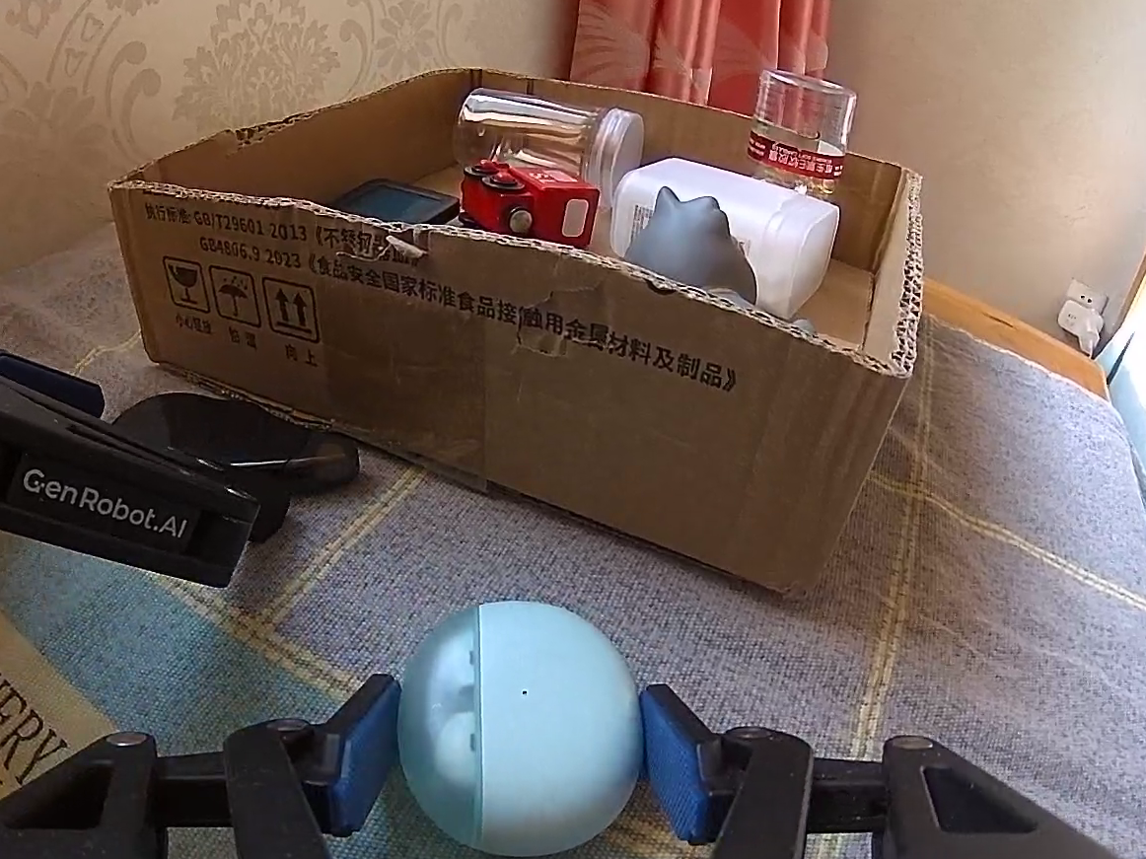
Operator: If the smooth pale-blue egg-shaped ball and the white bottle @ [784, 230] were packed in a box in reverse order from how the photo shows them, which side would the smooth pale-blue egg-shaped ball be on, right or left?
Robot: right
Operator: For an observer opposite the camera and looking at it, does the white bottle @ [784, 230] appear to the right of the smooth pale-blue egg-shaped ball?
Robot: no
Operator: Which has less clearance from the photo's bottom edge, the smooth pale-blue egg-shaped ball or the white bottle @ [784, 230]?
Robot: the smooth pale-blue egg-shaped ball
